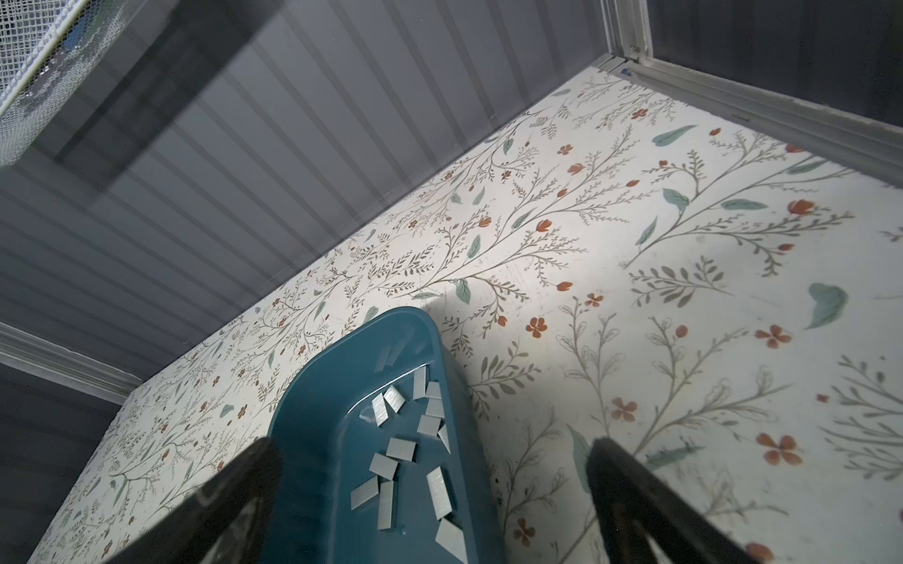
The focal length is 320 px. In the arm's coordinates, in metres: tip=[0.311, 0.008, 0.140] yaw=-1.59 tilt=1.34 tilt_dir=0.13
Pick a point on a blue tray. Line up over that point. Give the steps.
Blue tray: at (327, 435)
Going straight down, the gripper lands at: (558, 537)
Error right in the picture ≈ -0.182 m
Error up in the picture ≈ 0.084 m
Picture right, in the arm's axes = (cos(yaw), sin(yaw)) = (cos(-1.59), sin(-1.59)) = (-0.019, -1.000)
Picture up, in the arm's axes = (-sin(yaw), cos(yaw)) = (1.000, -0.019)
Move = error right × picture right + error up × picture up = -0.182 × (-0.019, -1.000) + 0.084 × (1.000, -0.019) = (0.087, 0.180) m
Goal = tip + move = (0.311, 0.008) + (0.087, 0.180) = (0.398, 0.188) m
Distance to move = √(0.087² + 0.180²) = 0.200 m
Lined up to begin with (within 0.02 m)? 0.200 ≥ 0.02, so no
